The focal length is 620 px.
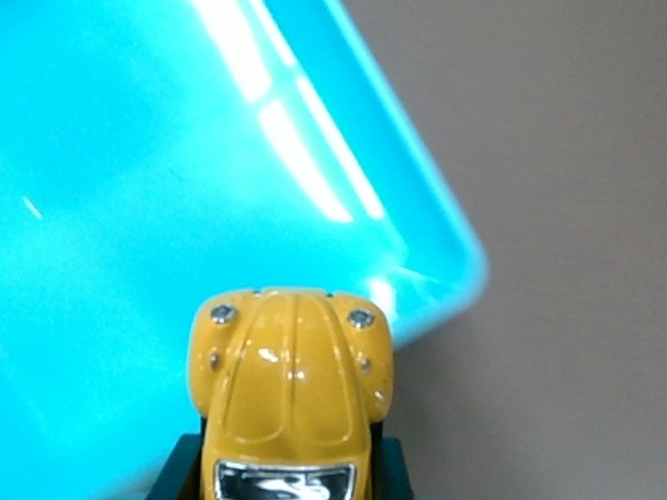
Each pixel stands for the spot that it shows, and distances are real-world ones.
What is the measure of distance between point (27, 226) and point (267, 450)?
0.221m

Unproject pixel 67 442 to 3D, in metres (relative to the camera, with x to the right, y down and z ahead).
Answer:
(-0.129, 0.093, 0.294)

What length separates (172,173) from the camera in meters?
0.299

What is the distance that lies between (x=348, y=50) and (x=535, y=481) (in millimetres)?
228

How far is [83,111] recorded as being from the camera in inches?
11.79

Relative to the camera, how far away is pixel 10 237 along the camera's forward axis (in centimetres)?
29.7

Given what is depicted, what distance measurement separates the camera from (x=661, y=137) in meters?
0.304

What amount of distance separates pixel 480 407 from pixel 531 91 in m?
0.158

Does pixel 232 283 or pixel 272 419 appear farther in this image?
pixel 232 283

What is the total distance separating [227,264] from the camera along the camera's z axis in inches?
11.74

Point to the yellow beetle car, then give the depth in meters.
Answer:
(289, 453), 0.131 meters

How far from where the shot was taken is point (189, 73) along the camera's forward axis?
30.0 centimetres

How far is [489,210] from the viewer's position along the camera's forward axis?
30.3 cm

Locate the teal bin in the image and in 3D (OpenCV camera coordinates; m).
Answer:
(442, 246), at (0.040, -0.001, 0.226)

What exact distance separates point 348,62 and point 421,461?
0.640 ft

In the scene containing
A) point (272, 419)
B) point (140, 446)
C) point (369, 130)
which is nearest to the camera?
point (272, 419)

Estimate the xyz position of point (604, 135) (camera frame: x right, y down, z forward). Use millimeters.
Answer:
(133, -56, 304)

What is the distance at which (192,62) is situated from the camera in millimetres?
300

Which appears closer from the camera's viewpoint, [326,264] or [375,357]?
[375,357]
